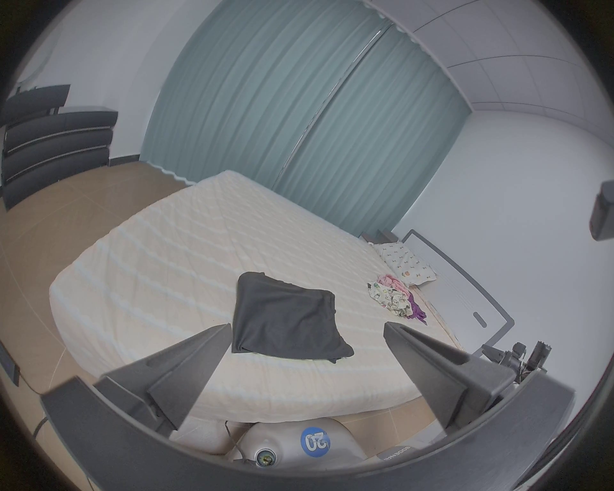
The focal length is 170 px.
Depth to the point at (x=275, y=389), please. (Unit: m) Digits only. 0.258
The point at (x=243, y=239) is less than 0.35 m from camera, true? no
